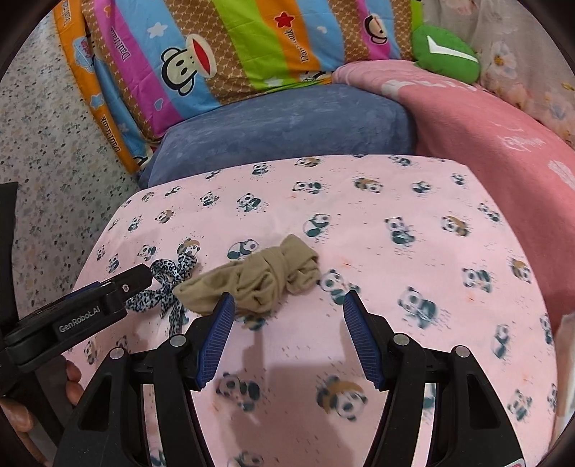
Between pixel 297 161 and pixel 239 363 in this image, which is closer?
pixel 239 363

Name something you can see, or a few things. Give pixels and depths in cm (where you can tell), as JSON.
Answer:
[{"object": "pink blanket", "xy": [485, 118]}, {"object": "beige stocking", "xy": [258, 280], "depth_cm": 14.7}, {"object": "leopard-print strip", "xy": [168, 283], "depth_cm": 18.9}, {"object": "green cushion", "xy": [445, 53]}]

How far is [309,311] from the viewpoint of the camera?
6.70 inches

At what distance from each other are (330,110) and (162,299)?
54.7 centimetres

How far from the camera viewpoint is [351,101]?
1.714ft

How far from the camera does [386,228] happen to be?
0.21m

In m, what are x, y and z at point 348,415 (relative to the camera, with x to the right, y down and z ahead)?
(0.040, 0.118, 0.113)

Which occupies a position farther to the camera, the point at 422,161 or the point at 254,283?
the point at 422,161

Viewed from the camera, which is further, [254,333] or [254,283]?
[254,333]

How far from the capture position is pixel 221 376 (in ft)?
0.48

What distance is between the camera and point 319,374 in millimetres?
137

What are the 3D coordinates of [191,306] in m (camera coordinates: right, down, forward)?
(-0.071, 0.047, 0.145)

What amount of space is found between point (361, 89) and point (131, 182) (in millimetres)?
838

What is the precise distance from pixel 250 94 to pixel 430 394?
0.89 metres

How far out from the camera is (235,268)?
156 mm

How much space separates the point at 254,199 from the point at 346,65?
0.81 m

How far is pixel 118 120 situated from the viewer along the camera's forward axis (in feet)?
1.68

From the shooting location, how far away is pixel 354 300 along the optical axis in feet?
0.35
